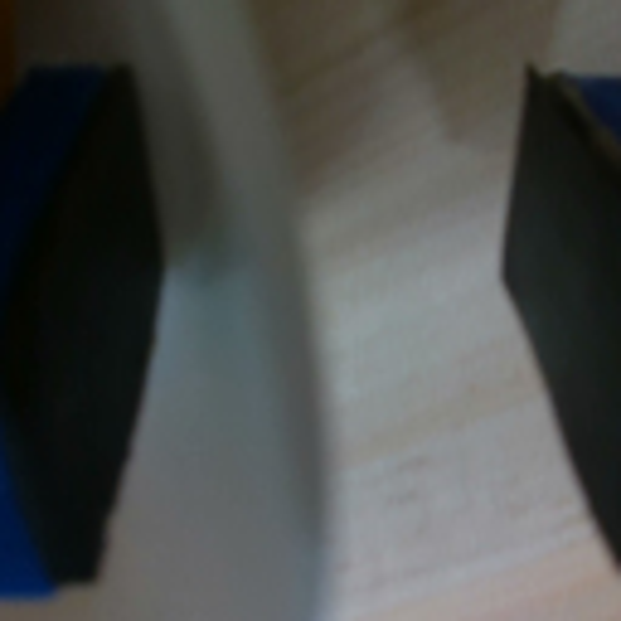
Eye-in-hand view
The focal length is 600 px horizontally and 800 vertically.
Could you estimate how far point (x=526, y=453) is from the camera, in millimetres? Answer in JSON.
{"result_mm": 115}

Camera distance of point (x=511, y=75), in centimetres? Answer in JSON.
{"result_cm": 8.3}

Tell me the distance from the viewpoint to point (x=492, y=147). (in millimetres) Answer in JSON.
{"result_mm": 86}

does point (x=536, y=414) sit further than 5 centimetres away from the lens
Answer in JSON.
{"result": true}

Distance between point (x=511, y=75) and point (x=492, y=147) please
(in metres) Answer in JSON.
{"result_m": 0.008}

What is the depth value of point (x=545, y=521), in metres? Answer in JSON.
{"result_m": 0.124}

